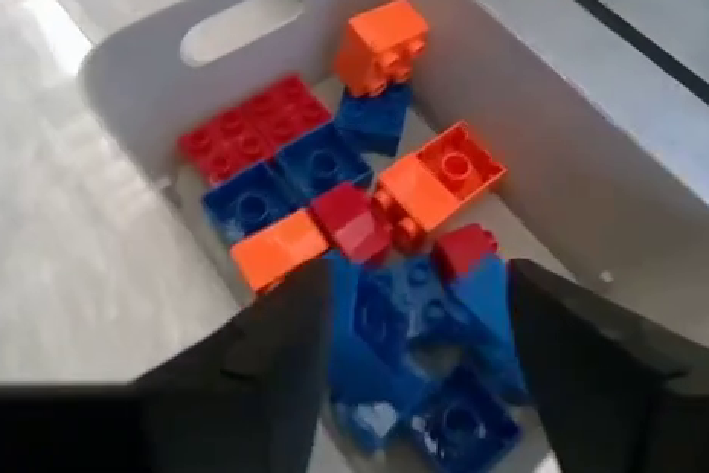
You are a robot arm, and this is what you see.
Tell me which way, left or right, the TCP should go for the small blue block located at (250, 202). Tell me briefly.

Left, I think.

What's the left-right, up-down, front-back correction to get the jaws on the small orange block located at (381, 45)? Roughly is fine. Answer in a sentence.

The move is 0.01 m to the left, 0.05 m up and 0.12 m forward.

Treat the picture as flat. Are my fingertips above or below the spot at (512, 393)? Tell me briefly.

The fingertips appear above the spot at (512, 393) in the picture.

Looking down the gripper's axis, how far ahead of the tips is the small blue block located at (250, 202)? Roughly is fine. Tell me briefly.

0.10 m along the approach axis.

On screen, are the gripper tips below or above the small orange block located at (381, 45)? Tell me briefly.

In the image, the gripper tips are below the small orange block located at (381, 45).

